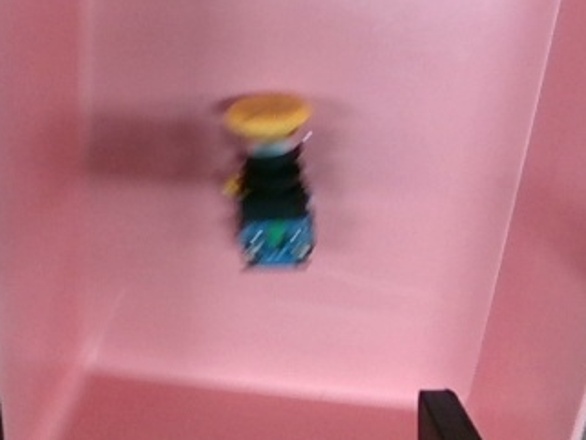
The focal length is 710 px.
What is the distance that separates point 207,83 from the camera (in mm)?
333

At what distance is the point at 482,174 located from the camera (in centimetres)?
35.1

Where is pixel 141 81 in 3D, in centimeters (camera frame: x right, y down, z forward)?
(-7.3, -6.7, 33.3)

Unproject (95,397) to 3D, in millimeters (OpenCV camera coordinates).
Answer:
(-106, 95, 386)

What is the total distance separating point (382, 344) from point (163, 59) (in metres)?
0.192

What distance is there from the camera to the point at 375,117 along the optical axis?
340 millimetres

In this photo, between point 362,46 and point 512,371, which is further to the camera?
point 512,371

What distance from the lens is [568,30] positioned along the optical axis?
0.306 metres

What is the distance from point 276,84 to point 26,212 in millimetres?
127

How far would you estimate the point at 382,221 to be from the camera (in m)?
0.363

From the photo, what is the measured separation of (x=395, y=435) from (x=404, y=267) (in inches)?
3.56

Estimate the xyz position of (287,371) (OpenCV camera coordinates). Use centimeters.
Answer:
(-0.4, 8.3, 40.2)

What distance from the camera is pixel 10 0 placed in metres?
0.243

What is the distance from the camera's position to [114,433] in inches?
14.44

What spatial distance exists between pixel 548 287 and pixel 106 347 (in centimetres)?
23.3

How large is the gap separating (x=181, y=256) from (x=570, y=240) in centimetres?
18.8

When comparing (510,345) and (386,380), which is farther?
(386,380)

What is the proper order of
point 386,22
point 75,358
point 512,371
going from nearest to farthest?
point 386,22 → point 512,371 → point 75,358

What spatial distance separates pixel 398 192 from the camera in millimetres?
356

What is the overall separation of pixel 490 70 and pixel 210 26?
132 mm

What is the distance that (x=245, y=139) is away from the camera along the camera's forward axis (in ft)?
1.068

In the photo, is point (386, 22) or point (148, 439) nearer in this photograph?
point (386, 22)

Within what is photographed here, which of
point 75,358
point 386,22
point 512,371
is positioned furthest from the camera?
point 75,358
